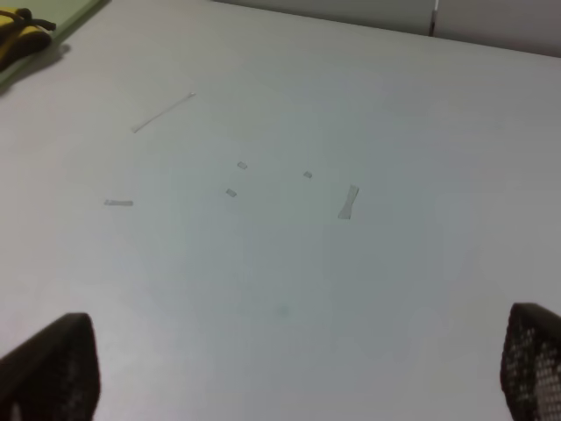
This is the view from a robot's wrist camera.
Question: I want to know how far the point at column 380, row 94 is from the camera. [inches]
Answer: 24.0 inches.

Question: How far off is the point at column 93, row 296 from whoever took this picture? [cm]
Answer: 44.8 centimetres.

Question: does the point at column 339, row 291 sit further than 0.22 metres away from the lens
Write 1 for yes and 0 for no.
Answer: 1

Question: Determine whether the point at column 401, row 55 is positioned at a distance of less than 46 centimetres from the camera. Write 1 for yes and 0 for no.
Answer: 0

